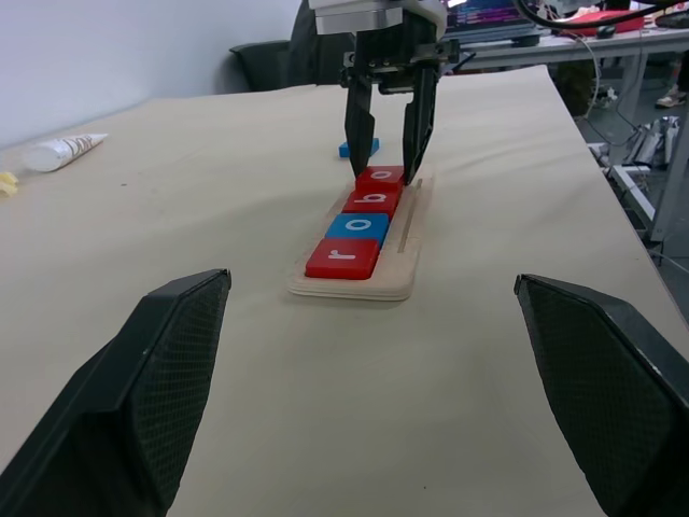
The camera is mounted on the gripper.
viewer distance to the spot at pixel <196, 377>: 7.9 cm
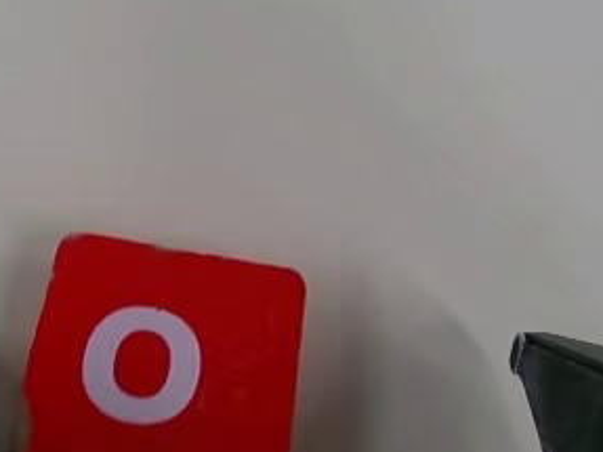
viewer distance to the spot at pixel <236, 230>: 11.9 cm
